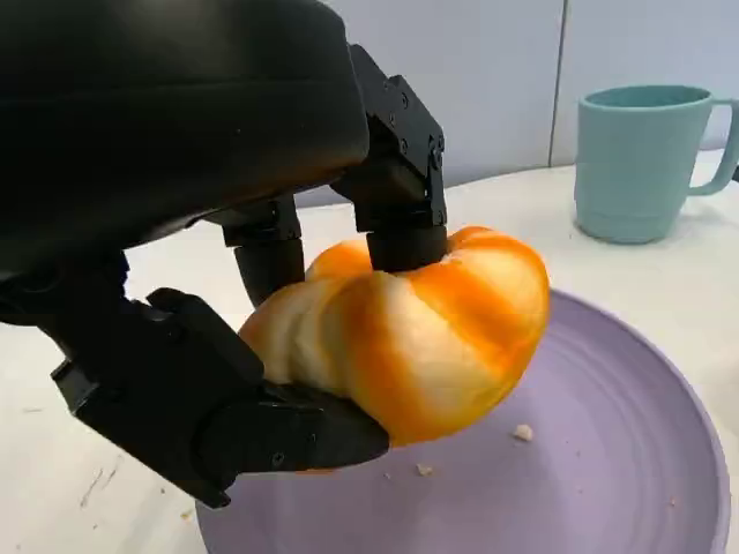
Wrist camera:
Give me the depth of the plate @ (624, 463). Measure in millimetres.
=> 167
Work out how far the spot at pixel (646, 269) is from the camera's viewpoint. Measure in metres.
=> 0.290
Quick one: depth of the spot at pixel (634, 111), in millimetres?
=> 262
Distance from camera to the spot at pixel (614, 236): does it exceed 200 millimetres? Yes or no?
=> Yes.
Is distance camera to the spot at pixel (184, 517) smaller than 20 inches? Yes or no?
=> Yes.
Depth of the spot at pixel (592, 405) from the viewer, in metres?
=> 0.191
